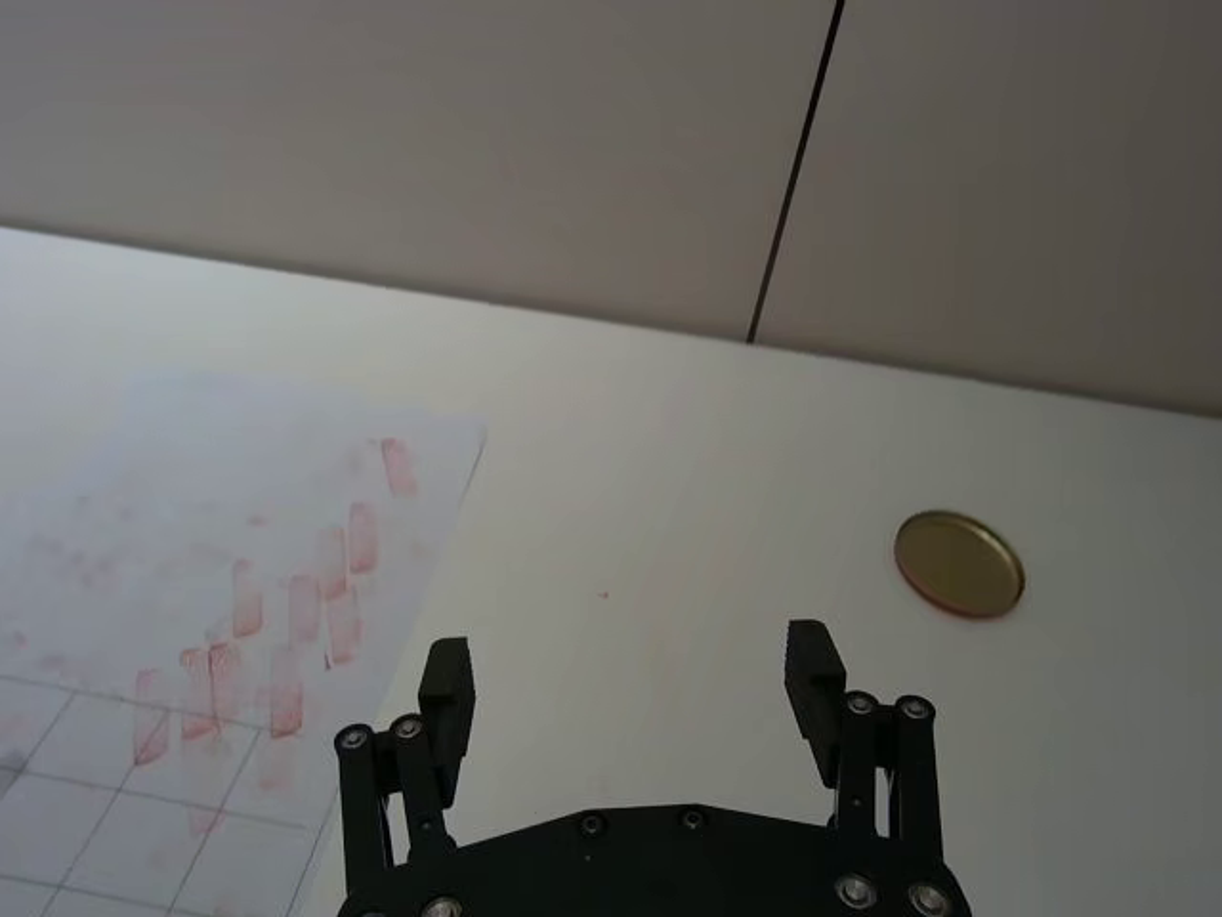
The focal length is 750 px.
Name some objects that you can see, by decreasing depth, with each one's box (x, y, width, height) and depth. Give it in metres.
gold metal jar lid: [894, 510, 131, 109], 0.385 m
white paper sheet: [0, 374, 483, 543], 0.330 m

